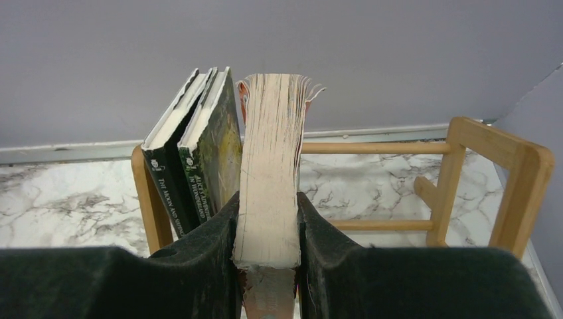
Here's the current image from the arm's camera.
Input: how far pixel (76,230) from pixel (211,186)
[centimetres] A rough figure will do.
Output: Approximately 38 centimetres.
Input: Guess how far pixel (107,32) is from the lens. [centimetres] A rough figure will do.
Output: I'd estimate 32 centimetres.
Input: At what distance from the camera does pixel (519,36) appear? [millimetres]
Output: 369 millimetres or so.
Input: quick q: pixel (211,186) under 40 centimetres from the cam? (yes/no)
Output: Yes.
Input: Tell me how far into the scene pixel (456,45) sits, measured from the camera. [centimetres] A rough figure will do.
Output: Roughly 38 centimetres from the viewpoint.
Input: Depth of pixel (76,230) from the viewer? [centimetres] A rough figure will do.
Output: That's 46 centimetres.
